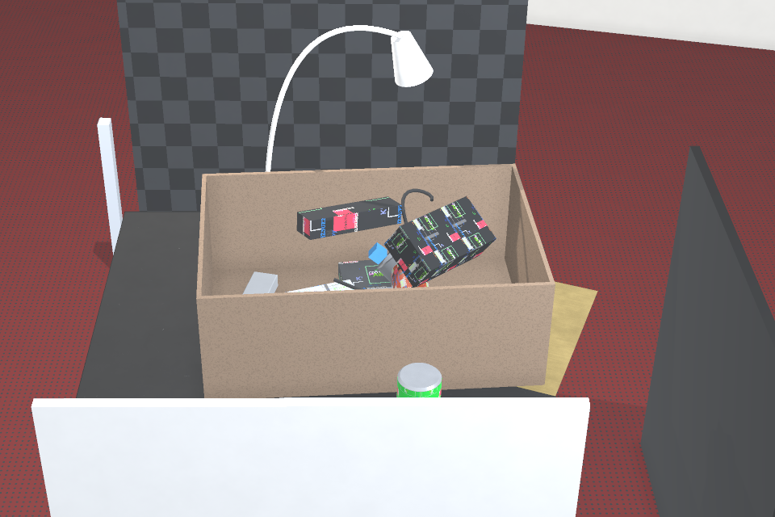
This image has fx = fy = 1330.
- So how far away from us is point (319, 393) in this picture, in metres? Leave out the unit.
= 2.33
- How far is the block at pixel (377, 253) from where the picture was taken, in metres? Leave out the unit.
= 2.54
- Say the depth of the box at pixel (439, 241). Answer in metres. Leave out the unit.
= 2.34
